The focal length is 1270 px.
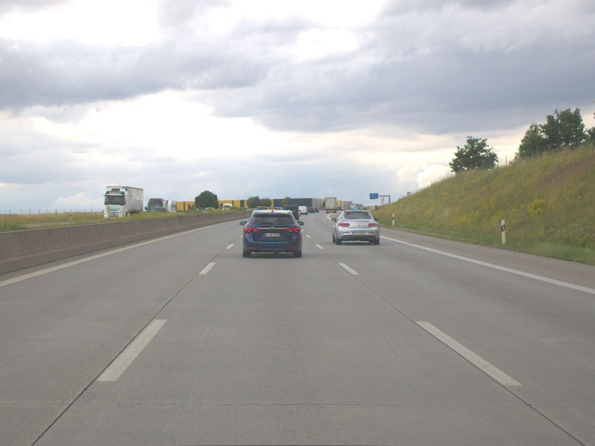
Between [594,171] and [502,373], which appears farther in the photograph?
[594,171]

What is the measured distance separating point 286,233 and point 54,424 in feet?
90.1

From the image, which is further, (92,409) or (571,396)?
(571,396)

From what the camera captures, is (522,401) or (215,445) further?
(522,401)

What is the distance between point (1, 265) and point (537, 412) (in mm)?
19463

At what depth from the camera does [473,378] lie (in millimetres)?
11305

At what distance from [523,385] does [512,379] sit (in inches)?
14.9

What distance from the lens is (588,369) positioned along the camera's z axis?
1200 centimetres

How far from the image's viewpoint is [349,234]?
167ft

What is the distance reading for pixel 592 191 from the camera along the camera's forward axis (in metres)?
66.0

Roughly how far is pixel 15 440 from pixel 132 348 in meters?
5.13

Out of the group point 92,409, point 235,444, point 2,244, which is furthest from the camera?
point 2,244

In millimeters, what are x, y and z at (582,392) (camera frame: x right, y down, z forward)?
(2328, 1376, 10449)

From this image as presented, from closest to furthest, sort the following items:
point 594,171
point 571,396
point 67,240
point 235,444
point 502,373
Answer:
point 235,444, point 571,396, point 502,373, point 67,240, point 594,171

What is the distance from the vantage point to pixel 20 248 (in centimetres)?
2957

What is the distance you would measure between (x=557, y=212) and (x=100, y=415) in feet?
189

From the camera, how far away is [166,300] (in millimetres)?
20152

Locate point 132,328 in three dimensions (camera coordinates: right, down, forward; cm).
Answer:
(-202, 129, 1561)

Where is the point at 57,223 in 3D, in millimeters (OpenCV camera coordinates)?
(-6882, 6, 36384)

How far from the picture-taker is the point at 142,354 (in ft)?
42.5

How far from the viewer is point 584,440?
8380 mm

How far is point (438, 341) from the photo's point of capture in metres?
14.5

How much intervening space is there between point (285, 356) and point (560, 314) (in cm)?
651
